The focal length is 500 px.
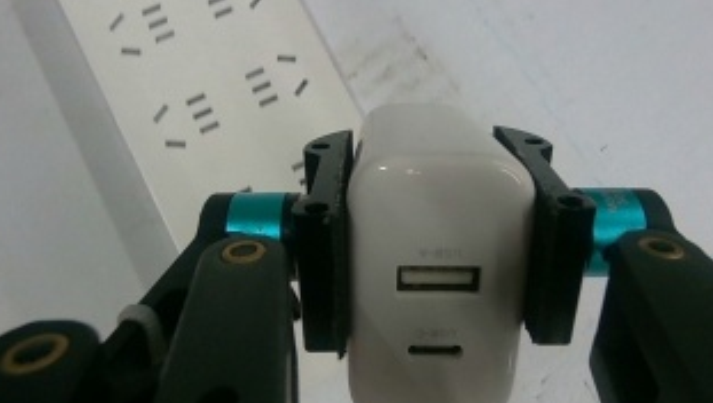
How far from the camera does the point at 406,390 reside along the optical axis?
99 millimetres

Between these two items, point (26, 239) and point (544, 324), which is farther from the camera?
point (26, 239)

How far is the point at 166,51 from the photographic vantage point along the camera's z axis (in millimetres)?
201

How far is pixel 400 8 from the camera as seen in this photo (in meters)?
0.242

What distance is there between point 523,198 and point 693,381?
0.041m

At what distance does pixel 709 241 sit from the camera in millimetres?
233

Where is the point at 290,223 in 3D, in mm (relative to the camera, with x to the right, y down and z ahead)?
(-12, 4, 92)

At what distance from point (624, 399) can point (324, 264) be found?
51 mm

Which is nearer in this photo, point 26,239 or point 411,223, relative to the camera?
point 411,223

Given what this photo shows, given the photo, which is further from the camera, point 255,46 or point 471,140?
point 255,46

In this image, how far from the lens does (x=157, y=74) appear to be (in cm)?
19.9

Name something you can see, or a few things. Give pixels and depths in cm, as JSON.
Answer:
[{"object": "white charger", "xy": [441, 269], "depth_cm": 9.1}]

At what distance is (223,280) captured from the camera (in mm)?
71

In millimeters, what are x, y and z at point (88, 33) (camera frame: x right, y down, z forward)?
(-105, -67, 201)

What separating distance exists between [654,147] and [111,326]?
0.863ft

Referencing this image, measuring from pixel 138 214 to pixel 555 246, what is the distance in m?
0.186

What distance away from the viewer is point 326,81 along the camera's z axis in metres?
0.203

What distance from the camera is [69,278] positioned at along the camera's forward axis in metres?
0.213
